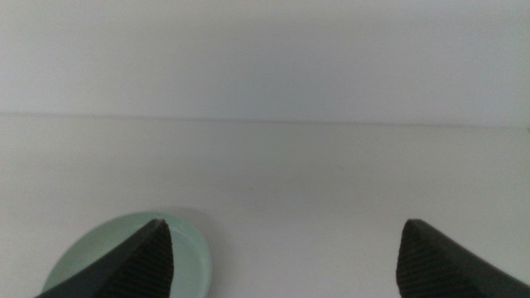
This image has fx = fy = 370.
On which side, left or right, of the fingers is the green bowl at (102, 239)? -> Hmm, left.
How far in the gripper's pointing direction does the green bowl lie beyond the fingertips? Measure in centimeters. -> 30 centimetres forward.
